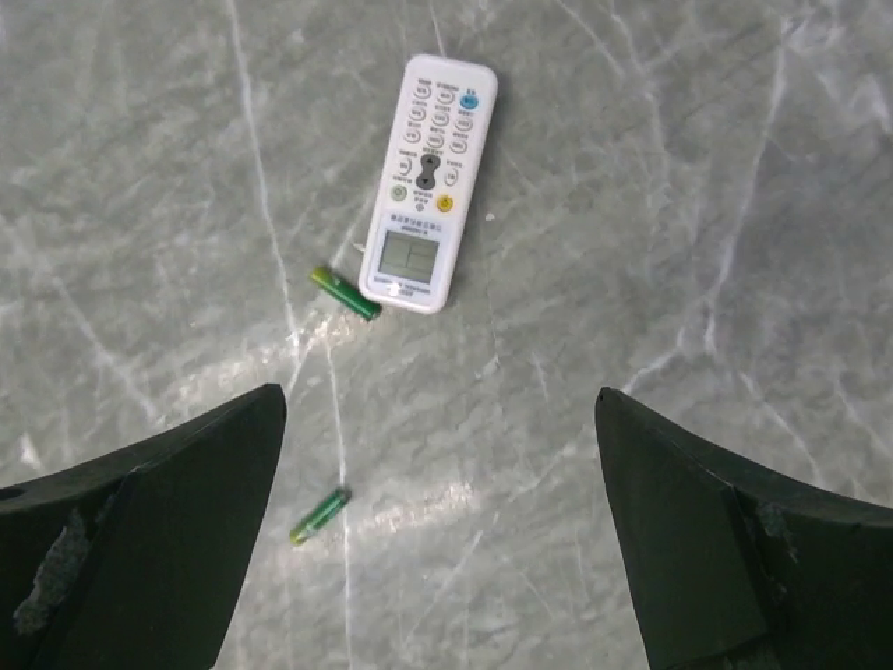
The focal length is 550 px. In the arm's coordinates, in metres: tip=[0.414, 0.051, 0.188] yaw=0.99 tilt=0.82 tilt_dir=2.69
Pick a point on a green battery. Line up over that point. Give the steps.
Green battery: pixel (329, 282)
Where the gripper would land: (492, 344)
Offset right in the picture: about -0.092 m
Offset up in the picture: about 0.035 m
Picture right, in the arm's axes = (cos(yaw), sin(yaw)) = (cos(0.99), sin(0.99)) = (0.549, 0.836)
Picture up, in the arm's axes = (-sin(yaw), cos(yaw)) = (-0.836, 0.549)
Move = offset right * picture right + offset up * picture up = -0.092 * (0.549, 0.836) + 0.035 * (-0.836, 0.549) = (-0.080, -0.058) m
New position = tip + move = (0.414, 0.051) + (-0.080, -0.058) = (0.334, -0.007) m
Distance to move = sqrt((-0.080)^2 + (-0.058)^2) = 0.099 m
Already lined up (within 0.02 m)? 0.099 >= 0.02, so no
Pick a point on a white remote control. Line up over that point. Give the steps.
White remote control: pixel (448, 97)
Where the gripper would land: (492, 344)
Offset right in the picture: about -0.020 m
Offset up in the picture: about 0.129 m
Picture right, in the arm's axes = (cos(yaw), sin(yaw)) = (cos(0.99), sin(0.99)) = (0.549, 0.836)
Picture up, in the arm's axes = (-sin(yaw), cos(yaw)) = (-0.836, 0.549)
Move = offset right * picture right + offset up * picture up = -0.020 * (0.549, 0.836) + 0.129 * (-0.836, 0.549) = (-0.119, 0.054) m
New position = tip + move = (0.414, 0.051) + (-0.119, 0.054) = (0.295, 0.105) m
Distance to move = sqrt((-0.119)^2 + 0.054^2) = 0.131 m
Already lined up (within 0.02 m)? 0.131 >= 0.02, so no
